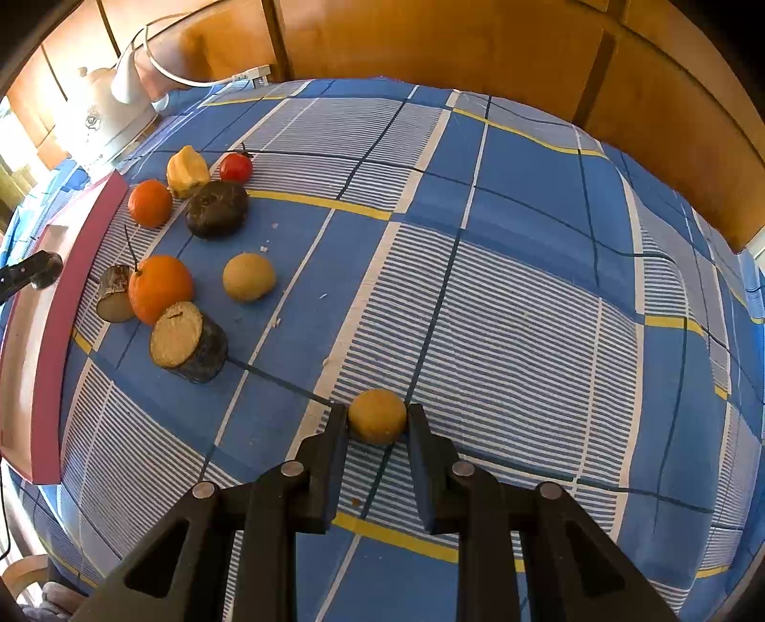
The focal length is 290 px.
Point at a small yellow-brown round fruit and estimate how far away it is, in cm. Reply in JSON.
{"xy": [377, 415], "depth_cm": 10.8}
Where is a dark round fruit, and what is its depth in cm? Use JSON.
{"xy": [216, 209], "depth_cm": 14.9}
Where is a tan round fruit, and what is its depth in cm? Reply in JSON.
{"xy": [249, 283], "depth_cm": 13.4}
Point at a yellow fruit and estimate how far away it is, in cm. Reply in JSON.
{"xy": [188, 172], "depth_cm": 17.0}
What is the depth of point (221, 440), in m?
0.120
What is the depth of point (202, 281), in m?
0.153
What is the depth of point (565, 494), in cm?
6.1
